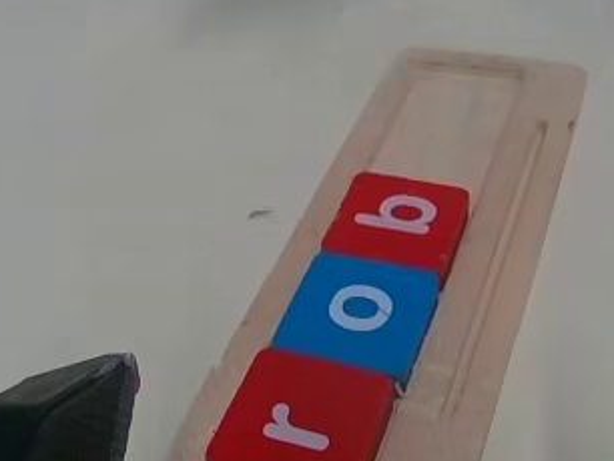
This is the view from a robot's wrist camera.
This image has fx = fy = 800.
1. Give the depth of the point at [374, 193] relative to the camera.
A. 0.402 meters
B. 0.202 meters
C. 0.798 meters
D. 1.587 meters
B. 0.202 meters
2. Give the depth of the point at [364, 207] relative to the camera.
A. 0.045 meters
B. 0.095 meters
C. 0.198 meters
C. 0.198 meters
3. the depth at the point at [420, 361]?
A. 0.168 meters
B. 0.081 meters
A. 0.168 meters
